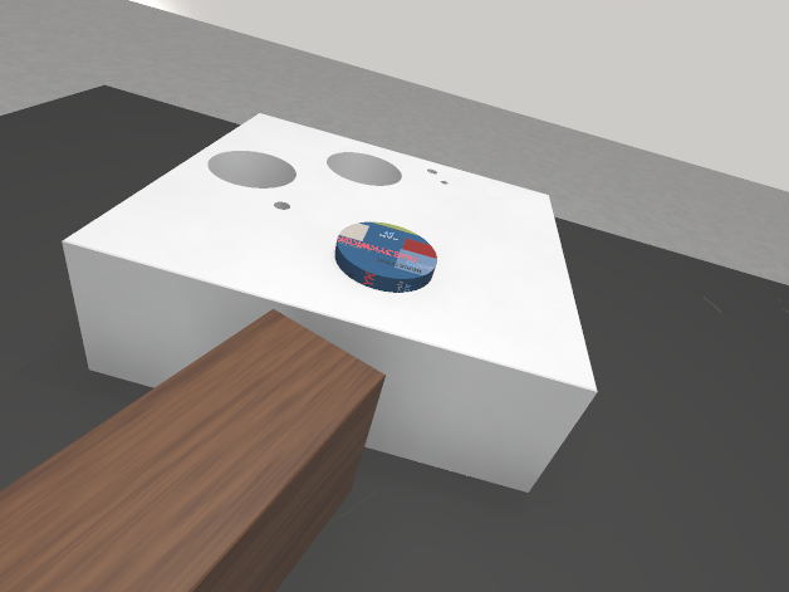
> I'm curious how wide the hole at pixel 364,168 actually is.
4.7cm
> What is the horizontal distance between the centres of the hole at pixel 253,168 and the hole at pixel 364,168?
6.9cm
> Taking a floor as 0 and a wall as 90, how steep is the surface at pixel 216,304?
90°
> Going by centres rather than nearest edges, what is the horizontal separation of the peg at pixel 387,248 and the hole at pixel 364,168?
10.3cm
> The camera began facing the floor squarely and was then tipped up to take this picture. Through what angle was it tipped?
54°
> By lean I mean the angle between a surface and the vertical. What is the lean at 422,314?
90°
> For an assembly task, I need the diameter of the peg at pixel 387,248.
4.6cm
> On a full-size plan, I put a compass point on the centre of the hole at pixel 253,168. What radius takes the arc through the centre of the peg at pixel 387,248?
10.1cm
